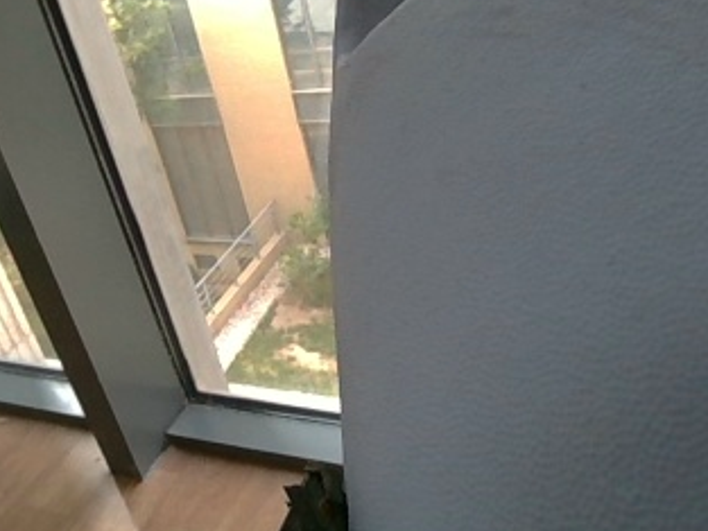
Euclidean distance the pale blue slide near column 686, row 315 to point column 616, row 55: 2.0 cm
more distant: point column 16, row 498 or point column 609, row 44: Point column 16, row 498
distance from camera to the pale blue slide near column 686, row 315: 6.3 cm
depth reading for point column 392, row 367: 7.8 cm
point column 206, row 297 to point column 392, row 367 straight line: 119.8 cm
distance from camera to point column 616, row 55: 7.0 cm
more remote of point column 53, row 39 and point column 206, row 297: Point column 206, row 297
